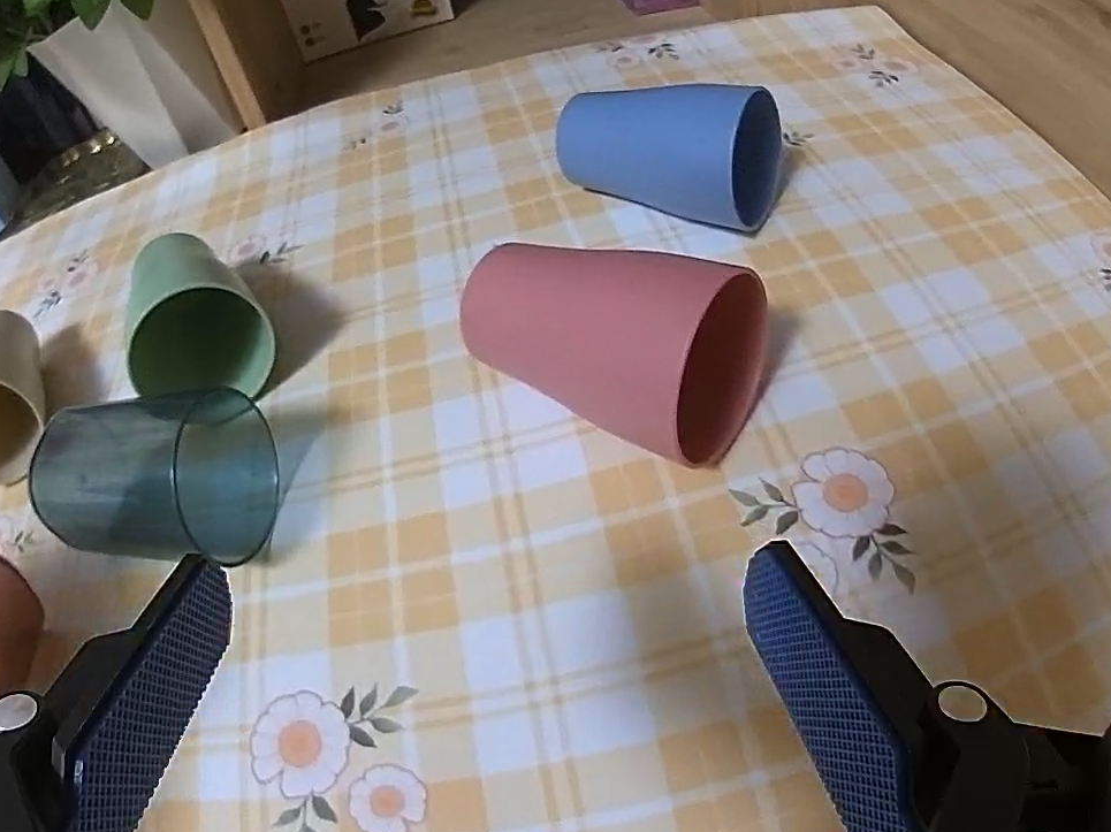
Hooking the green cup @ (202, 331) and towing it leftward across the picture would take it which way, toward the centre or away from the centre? away from the centre
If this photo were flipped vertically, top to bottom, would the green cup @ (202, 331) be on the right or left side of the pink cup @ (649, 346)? left
